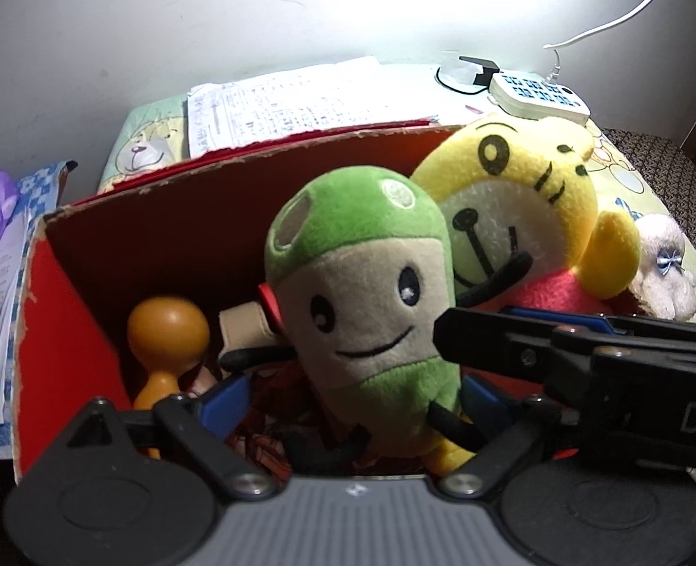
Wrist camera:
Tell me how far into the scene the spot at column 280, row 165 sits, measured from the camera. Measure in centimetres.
18.9 cm.

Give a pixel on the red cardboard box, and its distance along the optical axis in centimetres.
column 177, row 238, 19.8 cm

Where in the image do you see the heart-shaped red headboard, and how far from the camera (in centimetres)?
Not found.

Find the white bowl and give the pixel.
Not in frame.

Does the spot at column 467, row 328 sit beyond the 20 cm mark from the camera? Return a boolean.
False

